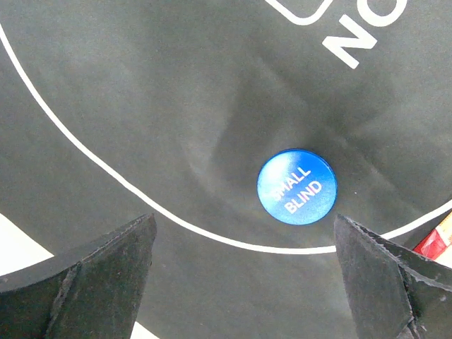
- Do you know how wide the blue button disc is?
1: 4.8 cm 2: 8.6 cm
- 1
